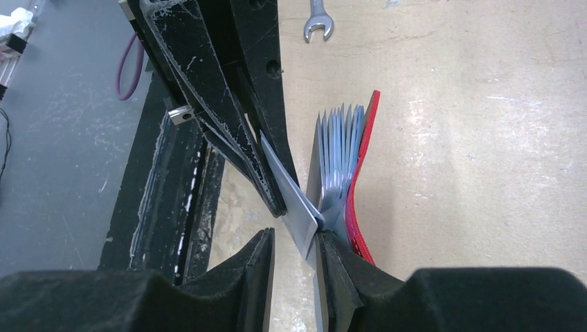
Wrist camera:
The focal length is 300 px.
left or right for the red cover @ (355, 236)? right
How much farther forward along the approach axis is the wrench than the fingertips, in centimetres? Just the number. 28.1
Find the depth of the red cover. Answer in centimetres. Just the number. 12.7
